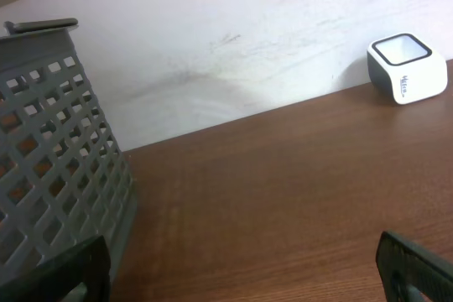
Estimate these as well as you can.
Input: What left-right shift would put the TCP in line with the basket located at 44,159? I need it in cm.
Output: That's 20.1 cm left.
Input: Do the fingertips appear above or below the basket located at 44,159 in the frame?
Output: The fingertips appear below the basket located at 44,159 in the frame.
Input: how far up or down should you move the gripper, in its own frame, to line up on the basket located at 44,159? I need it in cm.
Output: You'd move 5.4 cm down.
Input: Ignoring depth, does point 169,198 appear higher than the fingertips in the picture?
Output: Yes.
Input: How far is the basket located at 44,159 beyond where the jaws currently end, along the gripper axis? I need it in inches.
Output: 6.6 in forward.
